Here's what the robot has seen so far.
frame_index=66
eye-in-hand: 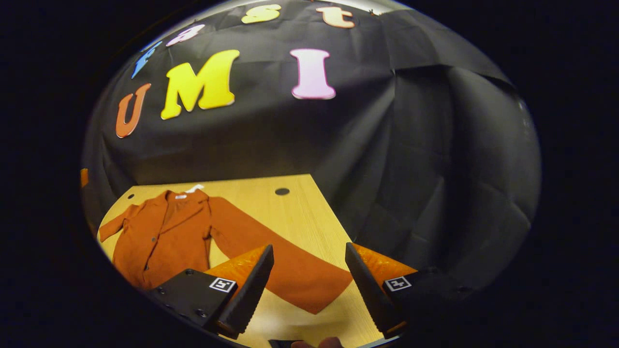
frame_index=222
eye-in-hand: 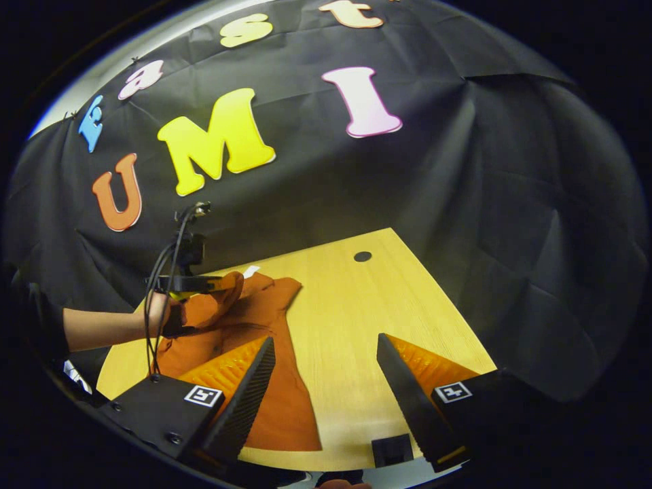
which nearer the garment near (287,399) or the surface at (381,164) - The garment near (287,399)
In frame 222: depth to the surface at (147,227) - 617 millimetres
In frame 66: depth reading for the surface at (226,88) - 420 millimetres
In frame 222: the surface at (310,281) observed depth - 598 millimetres
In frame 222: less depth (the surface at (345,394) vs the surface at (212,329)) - The surface at (345,394)
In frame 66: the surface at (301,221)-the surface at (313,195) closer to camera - The surface at (301,221)
